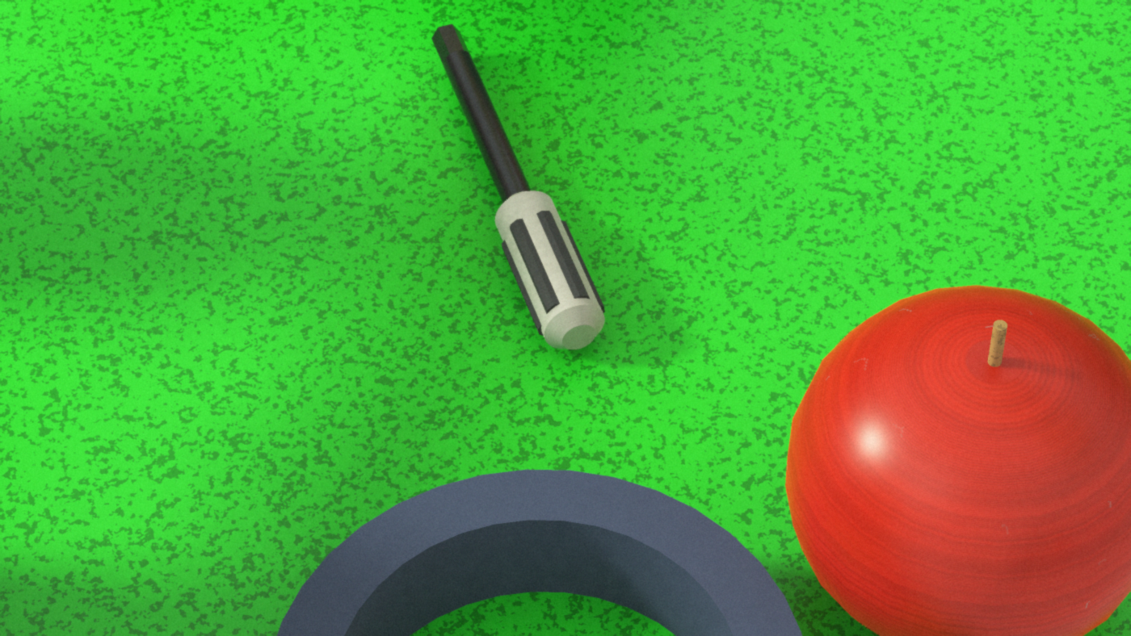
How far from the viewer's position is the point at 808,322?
1.937ft

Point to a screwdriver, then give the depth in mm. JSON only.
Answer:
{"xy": [525, 216], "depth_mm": 593}

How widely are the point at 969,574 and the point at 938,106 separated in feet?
0.567

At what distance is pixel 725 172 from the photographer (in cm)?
62.0

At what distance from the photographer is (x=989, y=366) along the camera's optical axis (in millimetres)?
495

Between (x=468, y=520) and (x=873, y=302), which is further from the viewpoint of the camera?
(x=873, y=302)

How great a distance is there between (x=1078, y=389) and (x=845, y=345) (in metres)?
0.046

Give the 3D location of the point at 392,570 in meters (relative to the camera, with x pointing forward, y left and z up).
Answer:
(0.520, 0.033, -0.048)

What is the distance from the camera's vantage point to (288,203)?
61.6 cm

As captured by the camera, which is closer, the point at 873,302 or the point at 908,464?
the point at 908,464

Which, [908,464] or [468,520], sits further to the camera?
[468,520]

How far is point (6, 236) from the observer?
2.004ft

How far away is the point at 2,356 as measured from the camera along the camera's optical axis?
23.14 inches

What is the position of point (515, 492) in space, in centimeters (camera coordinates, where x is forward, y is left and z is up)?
(53.1, 1.0, -3.4)

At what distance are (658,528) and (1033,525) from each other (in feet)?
0.250

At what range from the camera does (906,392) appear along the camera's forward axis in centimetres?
49.5

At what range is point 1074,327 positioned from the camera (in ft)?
1.663

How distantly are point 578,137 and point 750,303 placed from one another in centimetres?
6.3
